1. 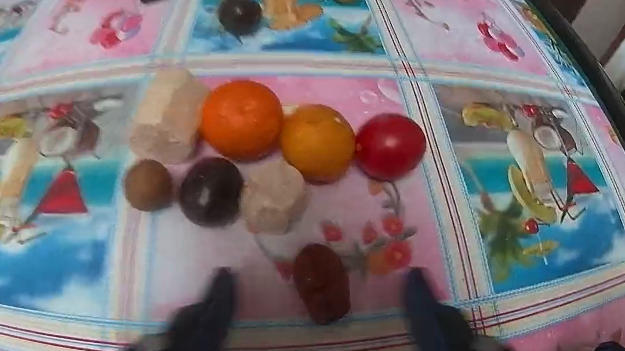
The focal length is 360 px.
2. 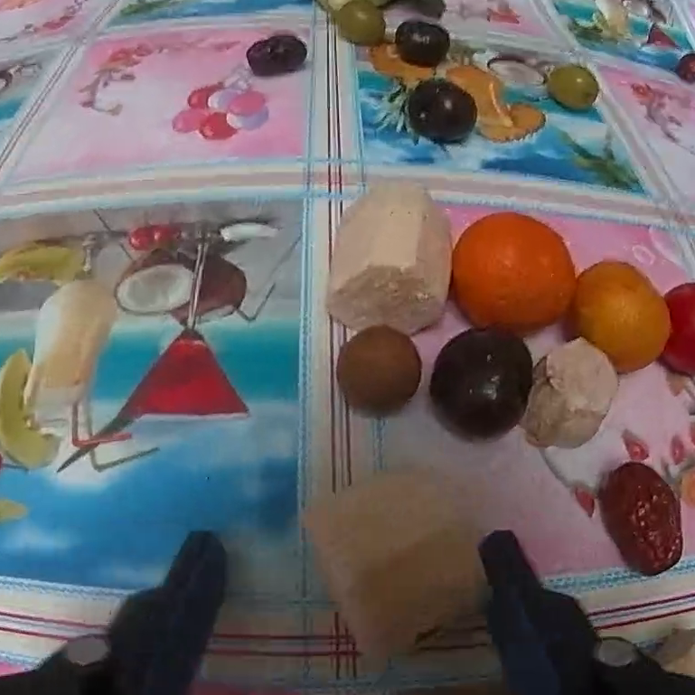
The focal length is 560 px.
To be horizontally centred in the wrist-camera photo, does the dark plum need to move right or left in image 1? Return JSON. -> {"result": "right"}
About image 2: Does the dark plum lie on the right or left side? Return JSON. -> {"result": "right"}
